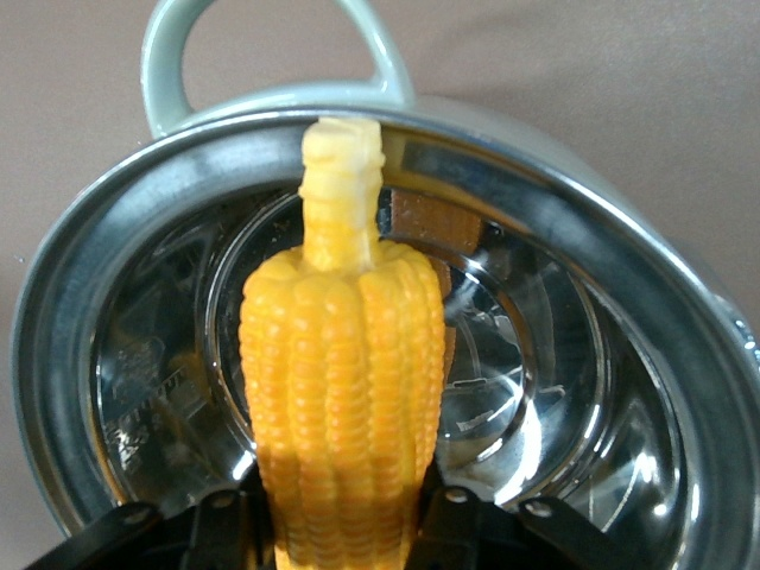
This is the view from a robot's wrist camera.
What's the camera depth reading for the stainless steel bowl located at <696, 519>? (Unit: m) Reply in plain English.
The image puts the stainless steel bowl located at <696, 519> at a depth of 0.131 metres.
